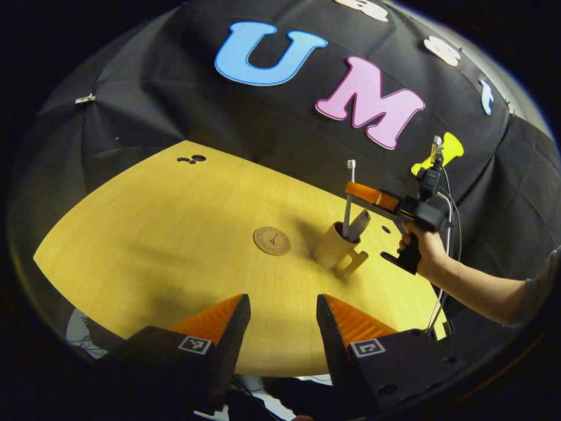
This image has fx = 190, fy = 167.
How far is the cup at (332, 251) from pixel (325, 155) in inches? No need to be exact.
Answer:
17 inches
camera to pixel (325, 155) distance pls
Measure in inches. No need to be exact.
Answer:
26 inches
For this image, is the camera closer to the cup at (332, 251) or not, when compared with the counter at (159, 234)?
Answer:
No
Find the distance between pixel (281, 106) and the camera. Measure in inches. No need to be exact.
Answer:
21 inches
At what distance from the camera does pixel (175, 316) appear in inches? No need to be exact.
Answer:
8 inches
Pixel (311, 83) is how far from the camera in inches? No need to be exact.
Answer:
19 inches
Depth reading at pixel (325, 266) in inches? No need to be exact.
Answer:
16 inches
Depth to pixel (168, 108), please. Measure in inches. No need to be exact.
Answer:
20 inches
